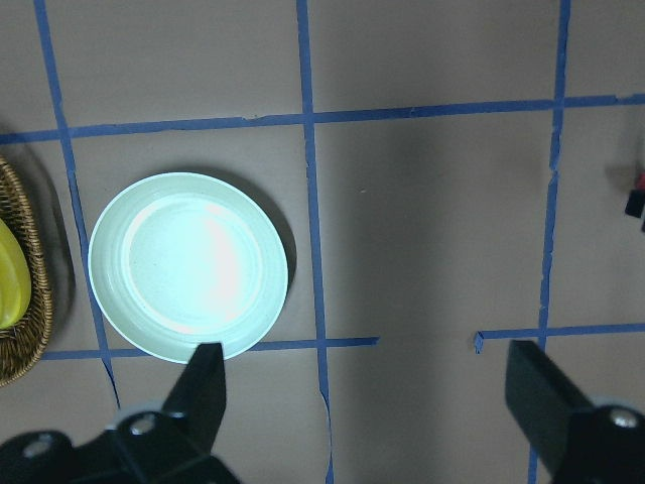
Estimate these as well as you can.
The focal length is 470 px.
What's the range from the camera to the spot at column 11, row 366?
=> approximately 49.1 centimeters
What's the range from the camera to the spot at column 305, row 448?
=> approximately 54.8 centimeters
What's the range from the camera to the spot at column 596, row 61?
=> approximately 43.7 centimeters
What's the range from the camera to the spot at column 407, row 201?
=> approximately 47.2 centimeters
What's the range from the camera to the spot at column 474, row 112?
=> approximately 44.9 centimeters
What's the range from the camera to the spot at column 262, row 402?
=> approximately 53.3 centimeters
